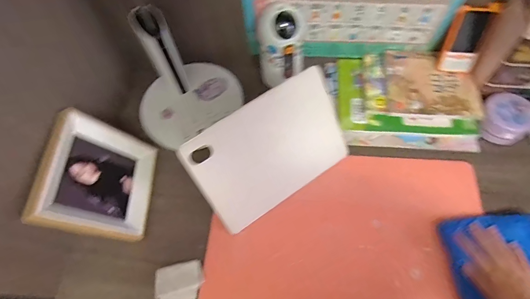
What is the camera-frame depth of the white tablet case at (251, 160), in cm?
52.3
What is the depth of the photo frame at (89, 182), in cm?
51.9
